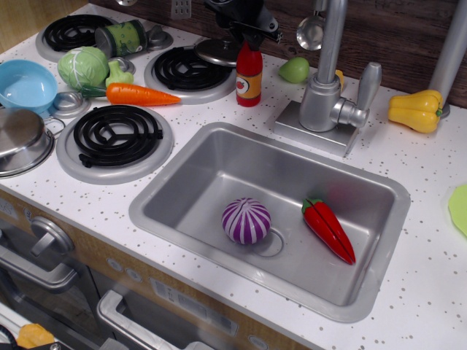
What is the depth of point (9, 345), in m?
0.263
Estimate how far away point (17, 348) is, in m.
0.262
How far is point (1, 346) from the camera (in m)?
0.262
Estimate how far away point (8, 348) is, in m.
0.261
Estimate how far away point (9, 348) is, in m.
0.261
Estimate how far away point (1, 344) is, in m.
0.263
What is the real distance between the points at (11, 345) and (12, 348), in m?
0.002
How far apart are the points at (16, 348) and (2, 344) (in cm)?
1.0
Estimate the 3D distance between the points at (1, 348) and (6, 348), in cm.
0.3
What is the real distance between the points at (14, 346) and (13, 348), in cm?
0.1
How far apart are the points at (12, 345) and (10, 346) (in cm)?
0.1
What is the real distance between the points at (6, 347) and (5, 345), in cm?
0.1
